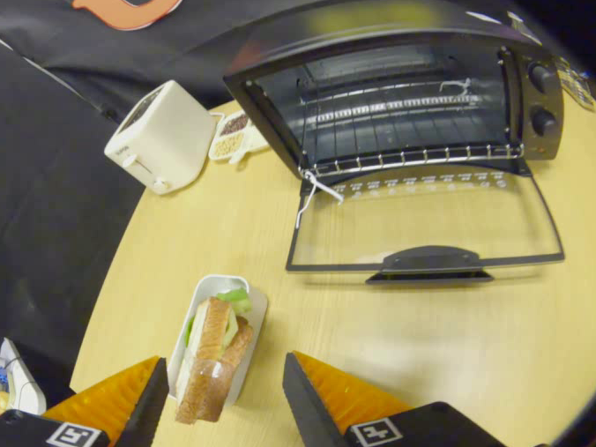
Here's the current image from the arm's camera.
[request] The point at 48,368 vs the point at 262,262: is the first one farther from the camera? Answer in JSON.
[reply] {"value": true}
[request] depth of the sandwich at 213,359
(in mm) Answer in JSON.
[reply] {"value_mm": 159}
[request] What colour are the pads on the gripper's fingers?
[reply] Orange
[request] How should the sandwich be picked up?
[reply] Grip it gently across its sides so the bread isn't crushed and the filling stays in.
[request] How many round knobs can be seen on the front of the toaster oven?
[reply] There are two round knobs on the front of the toaster oven.
